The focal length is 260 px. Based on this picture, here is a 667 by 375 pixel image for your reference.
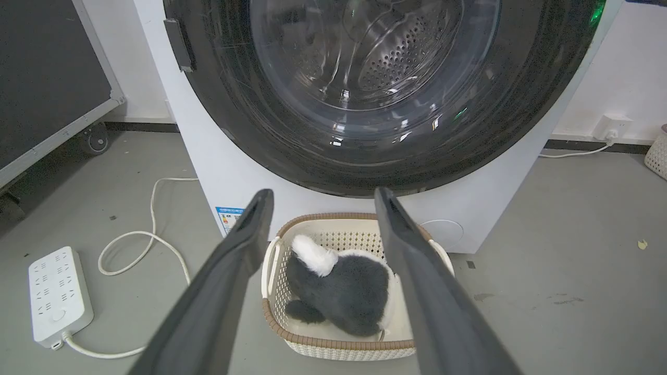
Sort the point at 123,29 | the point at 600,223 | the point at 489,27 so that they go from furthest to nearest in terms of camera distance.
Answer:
the point at 123,29 → the point at 600,223 → the point at 489,27

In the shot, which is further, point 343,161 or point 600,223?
point 600,223

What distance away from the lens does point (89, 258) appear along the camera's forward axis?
0.62 metres

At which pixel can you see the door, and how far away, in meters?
(292,151), 0.394 meters

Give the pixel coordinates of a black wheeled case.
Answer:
(47, 78)

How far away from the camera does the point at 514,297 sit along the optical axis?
544mm

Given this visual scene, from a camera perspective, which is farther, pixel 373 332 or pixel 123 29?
pixel 123 29

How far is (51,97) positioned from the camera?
0.75 metres

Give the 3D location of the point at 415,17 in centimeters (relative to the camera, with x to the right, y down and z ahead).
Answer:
(11.9, -23.1, 34.8)

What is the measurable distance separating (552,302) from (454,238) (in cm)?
25.4

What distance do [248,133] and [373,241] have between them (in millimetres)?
331

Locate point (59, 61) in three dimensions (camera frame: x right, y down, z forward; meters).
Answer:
(-0.863, -0.385, 0.754)

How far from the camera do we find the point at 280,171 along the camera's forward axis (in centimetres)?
40.9

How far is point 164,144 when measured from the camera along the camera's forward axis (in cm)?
103.0

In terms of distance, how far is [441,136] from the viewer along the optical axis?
1.239 feet

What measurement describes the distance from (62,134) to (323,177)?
951 millimetres

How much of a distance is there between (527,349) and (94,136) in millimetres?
1452

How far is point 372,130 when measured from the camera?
1.356ft

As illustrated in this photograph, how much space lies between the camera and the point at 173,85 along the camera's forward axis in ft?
1.25
